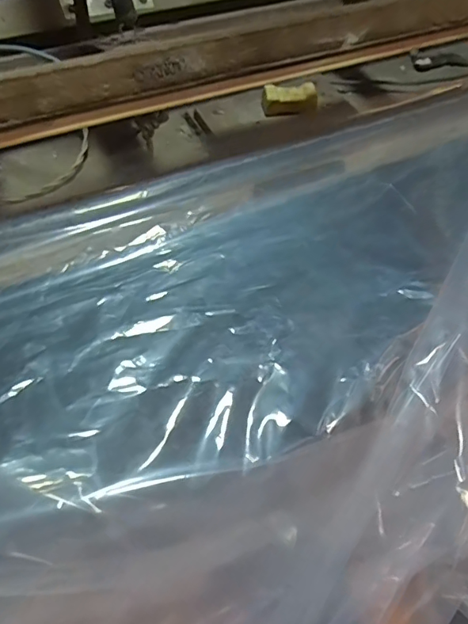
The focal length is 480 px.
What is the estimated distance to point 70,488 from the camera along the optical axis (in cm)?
26.3

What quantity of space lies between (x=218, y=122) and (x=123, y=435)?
29.3 centimetres

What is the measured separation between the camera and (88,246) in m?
0.367

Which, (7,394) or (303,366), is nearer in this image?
(7,394)

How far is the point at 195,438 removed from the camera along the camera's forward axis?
29.7 centimetres

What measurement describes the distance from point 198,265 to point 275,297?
0.064m

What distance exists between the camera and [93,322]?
1.062 ft

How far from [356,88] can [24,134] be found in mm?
357

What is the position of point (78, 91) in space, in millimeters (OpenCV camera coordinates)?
(-98, -139, 298)

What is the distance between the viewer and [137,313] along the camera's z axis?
1.086 ft

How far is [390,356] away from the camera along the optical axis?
0.330 m

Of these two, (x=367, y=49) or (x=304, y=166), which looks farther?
(x=304, y=166)

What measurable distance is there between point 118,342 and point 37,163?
197mm

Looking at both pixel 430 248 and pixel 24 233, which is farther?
pixel 430 248

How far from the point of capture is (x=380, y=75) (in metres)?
0.522

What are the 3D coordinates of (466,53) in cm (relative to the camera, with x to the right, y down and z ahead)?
(26.1, -29.0, 54.3)

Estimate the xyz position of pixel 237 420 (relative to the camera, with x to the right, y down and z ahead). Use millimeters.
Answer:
(2, 69, 304)

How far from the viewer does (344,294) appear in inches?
14.24

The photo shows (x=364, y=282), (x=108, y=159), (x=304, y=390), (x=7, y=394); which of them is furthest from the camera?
(x=108, y=159)

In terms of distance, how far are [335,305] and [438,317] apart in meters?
0.074

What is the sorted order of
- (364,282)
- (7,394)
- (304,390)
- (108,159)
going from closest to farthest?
(7,394) → (304,390) → (364,282) → (108,159)

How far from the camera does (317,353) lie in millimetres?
331

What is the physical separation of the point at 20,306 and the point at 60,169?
14.3cm
